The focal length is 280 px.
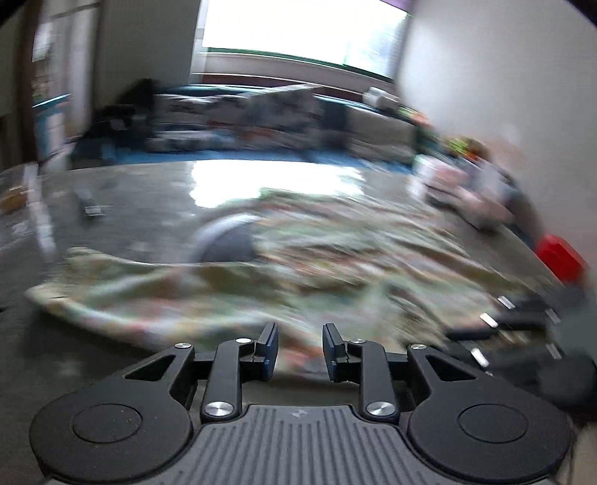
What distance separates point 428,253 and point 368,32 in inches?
122.40

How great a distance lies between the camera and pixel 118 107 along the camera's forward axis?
1067 mm

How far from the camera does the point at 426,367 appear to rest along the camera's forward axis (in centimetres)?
7.7

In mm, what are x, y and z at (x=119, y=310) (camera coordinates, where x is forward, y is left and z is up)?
(215, 168, -45)

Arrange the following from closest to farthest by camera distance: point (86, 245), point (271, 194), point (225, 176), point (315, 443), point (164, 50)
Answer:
point (315, 443) < point (86, 245) < point (271, 194) < point (225, 176) < point (164, 50)

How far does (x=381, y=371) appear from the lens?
0.259 feet

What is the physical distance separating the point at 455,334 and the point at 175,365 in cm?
25.8

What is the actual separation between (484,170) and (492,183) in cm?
5.9

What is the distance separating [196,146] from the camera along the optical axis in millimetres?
1476

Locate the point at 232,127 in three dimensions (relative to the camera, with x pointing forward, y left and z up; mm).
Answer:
(1638, 450, 886)

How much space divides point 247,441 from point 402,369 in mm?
63

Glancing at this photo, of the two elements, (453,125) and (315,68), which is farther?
(315,68)

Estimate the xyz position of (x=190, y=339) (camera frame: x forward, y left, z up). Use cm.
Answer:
(21.4, 9.3, -6.5)

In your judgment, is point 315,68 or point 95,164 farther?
point 315,68

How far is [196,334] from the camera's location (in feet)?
0.723

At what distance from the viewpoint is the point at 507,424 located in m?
0.043

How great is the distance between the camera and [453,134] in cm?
200.1

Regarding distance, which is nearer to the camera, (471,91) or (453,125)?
(471,91)

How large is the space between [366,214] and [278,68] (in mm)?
2480

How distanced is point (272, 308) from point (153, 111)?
1812 millimetres

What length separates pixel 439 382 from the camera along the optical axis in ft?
0.219

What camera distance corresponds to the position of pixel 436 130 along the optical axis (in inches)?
85.95

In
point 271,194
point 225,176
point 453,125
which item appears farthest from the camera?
point 453,125
